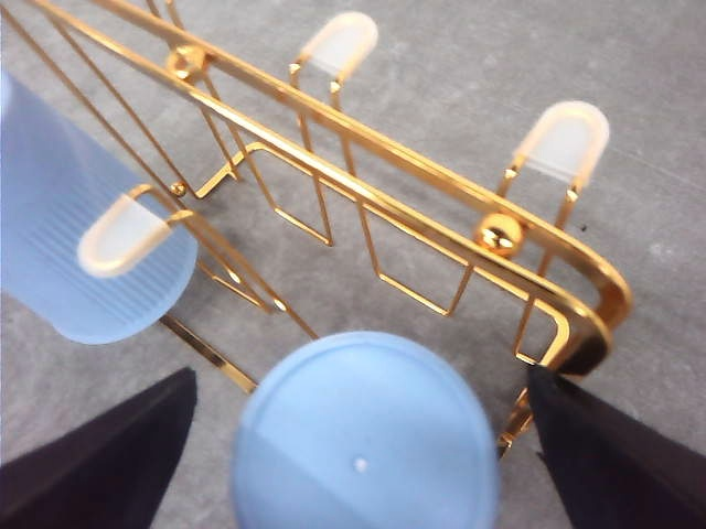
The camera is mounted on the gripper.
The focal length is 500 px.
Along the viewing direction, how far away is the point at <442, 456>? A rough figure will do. 102 millimeters
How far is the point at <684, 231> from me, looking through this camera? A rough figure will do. 272 millimeters
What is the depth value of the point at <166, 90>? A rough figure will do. 363 millimeters
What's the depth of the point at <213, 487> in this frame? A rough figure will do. 244 millimeters
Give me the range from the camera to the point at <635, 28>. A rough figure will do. 339 millimeters
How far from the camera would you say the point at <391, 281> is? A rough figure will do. 277 millimeters
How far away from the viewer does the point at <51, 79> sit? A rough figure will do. 384 millimeters
